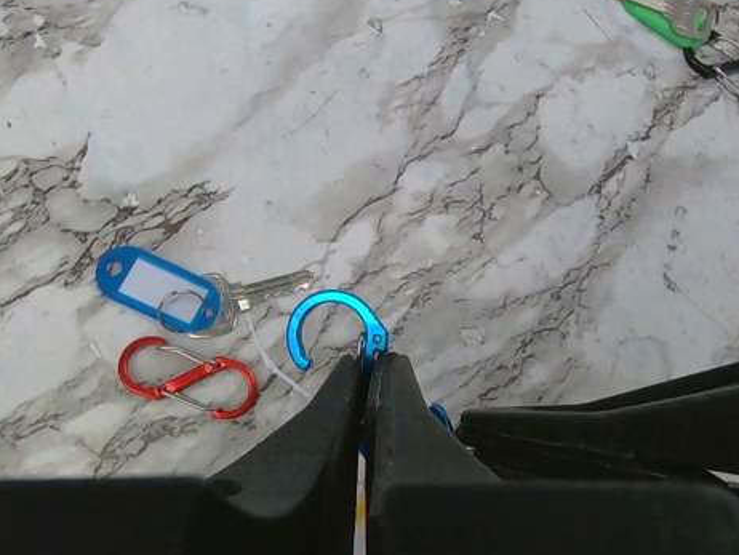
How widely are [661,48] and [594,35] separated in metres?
0.037

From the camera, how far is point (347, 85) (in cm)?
27.6

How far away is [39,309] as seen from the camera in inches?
9.35

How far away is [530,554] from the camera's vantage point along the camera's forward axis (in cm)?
3.0

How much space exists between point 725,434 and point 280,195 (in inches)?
7.85

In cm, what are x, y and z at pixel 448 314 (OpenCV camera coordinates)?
(3.3, 1.5, 26.1)

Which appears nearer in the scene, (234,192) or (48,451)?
(48,451)

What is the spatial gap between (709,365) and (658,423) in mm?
203

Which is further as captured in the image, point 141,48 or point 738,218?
point 738,218

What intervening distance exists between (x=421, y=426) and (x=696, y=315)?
232mm

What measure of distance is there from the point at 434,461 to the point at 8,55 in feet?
0.839

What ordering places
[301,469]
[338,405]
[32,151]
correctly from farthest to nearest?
1. [32,151]
2. [338,405]
3. [301,469]

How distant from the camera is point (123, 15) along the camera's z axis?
0.267 metres

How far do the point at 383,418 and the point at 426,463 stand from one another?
0.019 m

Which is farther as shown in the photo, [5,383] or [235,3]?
[235,3]

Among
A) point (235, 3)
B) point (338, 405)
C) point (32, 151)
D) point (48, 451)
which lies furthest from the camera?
point (235, 3)

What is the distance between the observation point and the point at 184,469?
234mm

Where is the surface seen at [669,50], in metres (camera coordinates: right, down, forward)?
(0.150, -0.114, 0.307)

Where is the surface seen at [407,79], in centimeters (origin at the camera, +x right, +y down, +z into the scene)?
(1.7, -8.8, 28.1)

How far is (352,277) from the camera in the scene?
0.258m

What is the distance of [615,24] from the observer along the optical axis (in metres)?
0.305

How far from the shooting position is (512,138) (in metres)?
0.283

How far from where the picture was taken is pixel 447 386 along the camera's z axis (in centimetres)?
25.5
